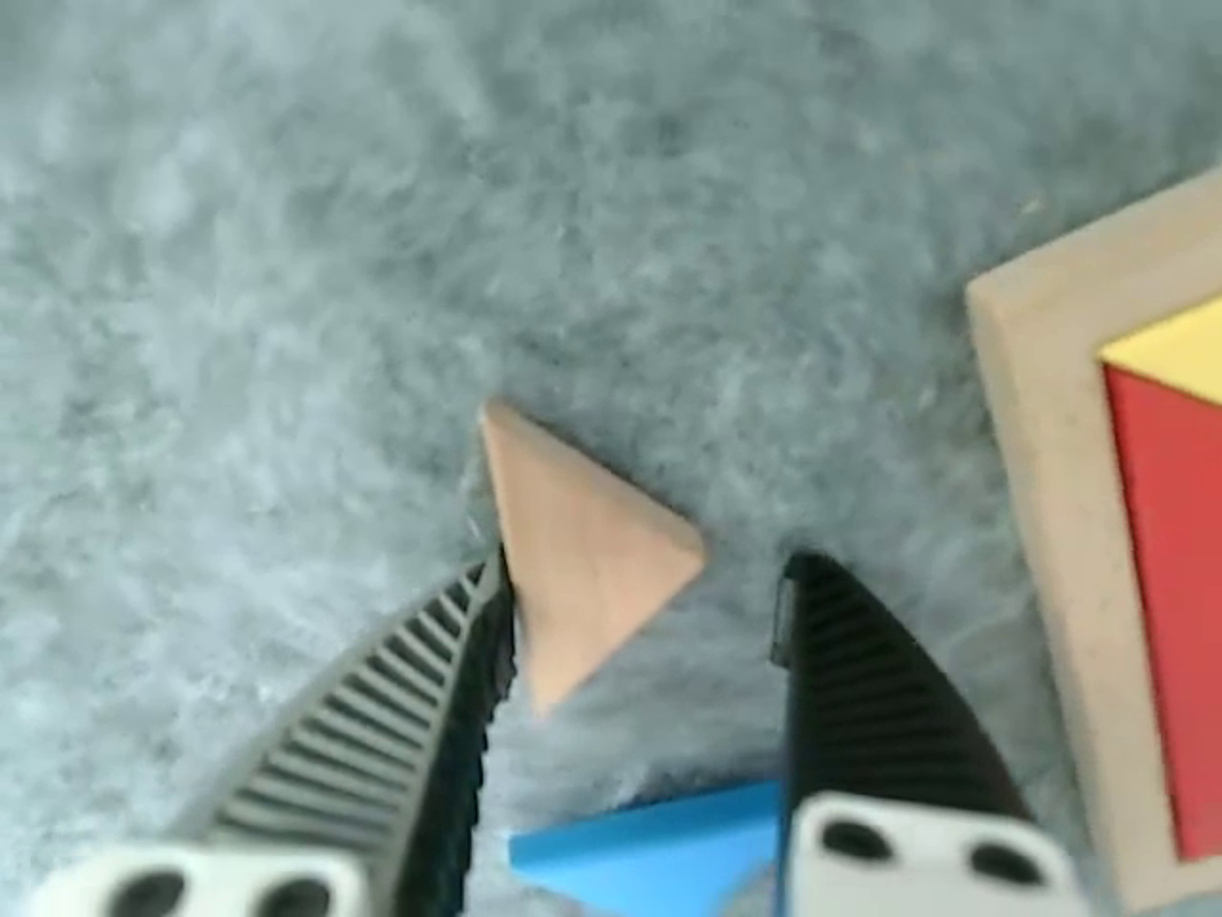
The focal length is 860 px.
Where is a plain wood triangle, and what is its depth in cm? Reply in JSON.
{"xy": [583, 554], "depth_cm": 10.9}
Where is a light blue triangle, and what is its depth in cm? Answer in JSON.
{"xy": [659, 841], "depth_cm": 13.3}
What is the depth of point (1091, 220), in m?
0.100
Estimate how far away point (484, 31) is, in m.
0.087
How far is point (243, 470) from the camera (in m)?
0.107
